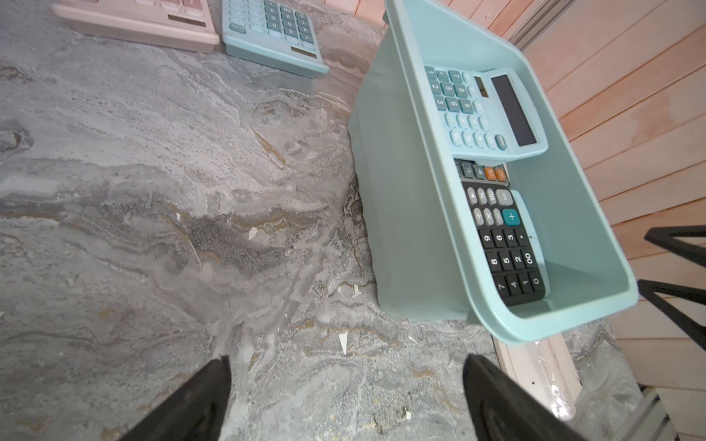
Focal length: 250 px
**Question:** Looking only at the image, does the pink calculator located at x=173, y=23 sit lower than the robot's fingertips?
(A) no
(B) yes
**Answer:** (A) no

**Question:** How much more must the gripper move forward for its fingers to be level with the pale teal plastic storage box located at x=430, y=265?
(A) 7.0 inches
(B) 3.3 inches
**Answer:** (B) 3.3 inches

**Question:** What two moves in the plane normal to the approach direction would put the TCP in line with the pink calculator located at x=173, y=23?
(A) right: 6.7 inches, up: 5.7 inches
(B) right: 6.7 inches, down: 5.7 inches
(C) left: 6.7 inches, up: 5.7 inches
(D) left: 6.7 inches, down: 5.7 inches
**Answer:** (C) left: 6.7 inches, up: 5.7 inches

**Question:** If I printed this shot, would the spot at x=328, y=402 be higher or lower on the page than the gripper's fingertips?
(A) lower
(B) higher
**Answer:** (A) lower

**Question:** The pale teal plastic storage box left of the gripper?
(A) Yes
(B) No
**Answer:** (B) No

